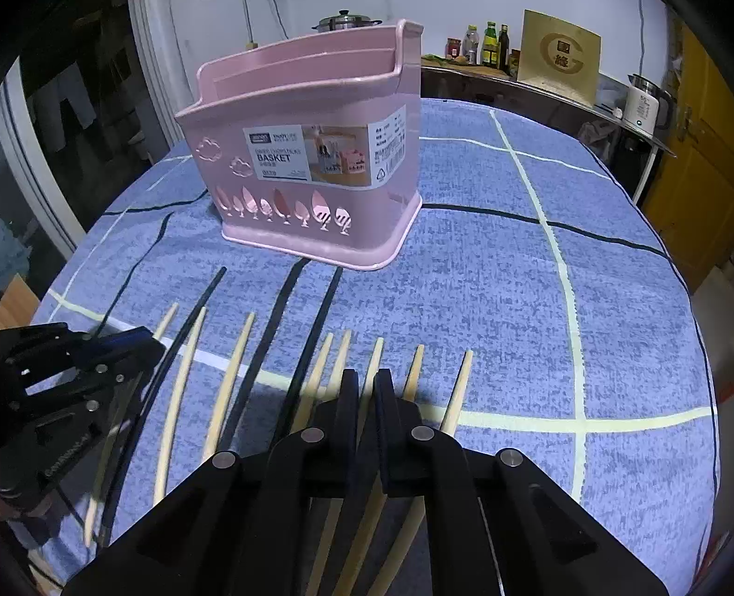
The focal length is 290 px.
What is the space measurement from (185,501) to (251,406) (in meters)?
0.081

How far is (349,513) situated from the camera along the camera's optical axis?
91 millimetres

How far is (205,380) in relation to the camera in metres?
0.132

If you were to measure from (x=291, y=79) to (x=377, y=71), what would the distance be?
55 mm

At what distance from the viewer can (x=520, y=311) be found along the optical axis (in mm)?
143

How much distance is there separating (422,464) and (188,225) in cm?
26.0

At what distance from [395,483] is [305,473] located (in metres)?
0.023

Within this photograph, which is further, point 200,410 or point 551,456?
point 200,410

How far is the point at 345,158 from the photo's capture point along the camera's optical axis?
121 millimetres

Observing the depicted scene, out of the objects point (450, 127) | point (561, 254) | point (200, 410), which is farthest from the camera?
point (450, 127)

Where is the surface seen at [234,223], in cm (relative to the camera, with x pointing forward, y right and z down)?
(19.5, -10.0, -5.7)

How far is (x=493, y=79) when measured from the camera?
2.243ft

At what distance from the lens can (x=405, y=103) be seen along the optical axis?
0.121 metres

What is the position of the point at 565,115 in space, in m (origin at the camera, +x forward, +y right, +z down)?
(0.886, 0.931, -0.865)

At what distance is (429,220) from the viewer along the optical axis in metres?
0.196

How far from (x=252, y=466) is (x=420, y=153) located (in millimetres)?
299

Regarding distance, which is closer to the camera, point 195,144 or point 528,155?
point 195,144

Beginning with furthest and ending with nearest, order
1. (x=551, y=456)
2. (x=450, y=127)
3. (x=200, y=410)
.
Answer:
(x=450, y=127) > (x=200, y=410) > (x=551, y=456)

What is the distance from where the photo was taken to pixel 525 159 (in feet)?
0.871

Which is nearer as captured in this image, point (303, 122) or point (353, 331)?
point (303, 122)

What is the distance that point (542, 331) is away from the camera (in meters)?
0.134

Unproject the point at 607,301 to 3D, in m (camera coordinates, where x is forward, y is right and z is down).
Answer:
(0.139, 0.159, 0.000)

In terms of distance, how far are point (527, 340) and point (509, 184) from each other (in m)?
0.167
